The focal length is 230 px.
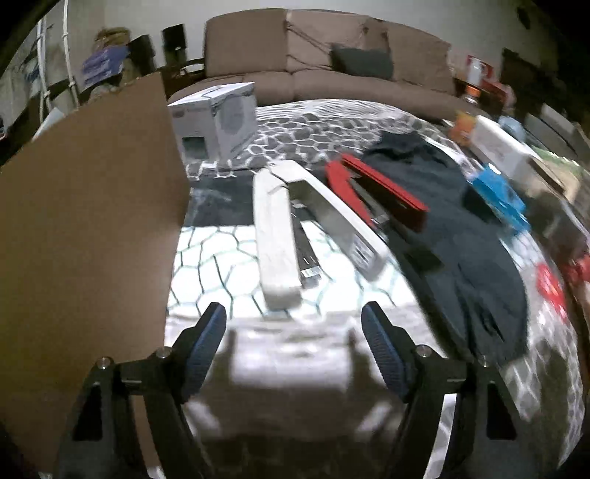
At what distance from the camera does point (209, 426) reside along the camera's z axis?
102 mm

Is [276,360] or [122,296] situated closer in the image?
[122,296]

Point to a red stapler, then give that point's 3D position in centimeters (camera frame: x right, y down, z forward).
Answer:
(376, 192), at (8.1, -5.5, 21.2)

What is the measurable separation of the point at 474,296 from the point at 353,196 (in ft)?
0.460

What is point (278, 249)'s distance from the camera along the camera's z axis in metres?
0.157

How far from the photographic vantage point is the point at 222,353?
5.39 inches

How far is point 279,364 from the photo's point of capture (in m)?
0.133

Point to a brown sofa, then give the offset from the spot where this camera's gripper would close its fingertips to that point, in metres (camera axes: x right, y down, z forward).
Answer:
(328, 70), offset (0.198, -1.063, 0.891)

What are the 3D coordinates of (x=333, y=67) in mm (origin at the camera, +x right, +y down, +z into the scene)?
(226, -1045, 1007)

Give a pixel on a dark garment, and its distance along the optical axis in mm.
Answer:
(457, 228), 197 mm

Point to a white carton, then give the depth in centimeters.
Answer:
(218, 118), 23.7 centimeters

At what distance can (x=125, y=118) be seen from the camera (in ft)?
0.330

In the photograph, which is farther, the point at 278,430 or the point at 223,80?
the point at 223,80

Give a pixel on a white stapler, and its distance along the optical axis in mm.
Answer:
[280, 236], 164 mm

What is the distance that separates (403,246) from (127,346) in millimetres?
216

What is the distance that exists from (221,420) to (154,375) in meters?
0.080

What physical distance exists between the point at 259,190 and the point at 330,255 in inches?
3.39

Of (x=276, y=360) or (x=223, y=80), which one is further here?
(x=223, y=80)

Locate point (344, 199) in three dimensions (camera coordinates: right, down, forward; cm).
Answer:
(4.7, -4.4, 20.5)

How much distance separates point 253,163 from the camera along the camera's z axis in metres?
0.284

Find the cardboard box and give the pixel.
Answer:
(85, 228)

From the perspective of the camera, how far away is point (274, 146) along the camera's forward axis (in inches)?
12.61

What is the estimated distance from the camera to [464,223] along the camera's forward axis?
0.661ft
